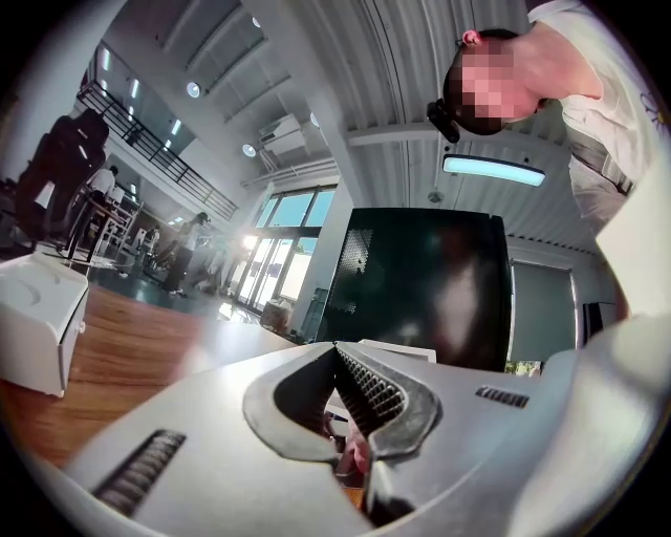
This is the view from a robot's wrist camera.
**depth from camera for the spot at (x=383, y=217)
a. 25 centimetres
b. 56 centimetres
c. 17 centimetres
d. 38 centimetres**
d.

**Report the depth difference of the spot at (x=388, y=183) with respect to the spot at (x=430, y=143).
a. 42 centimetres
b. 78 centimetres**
b.

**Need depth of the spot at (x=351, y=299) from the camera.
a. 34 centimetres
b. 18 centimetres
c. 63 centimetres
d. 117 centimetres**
a.

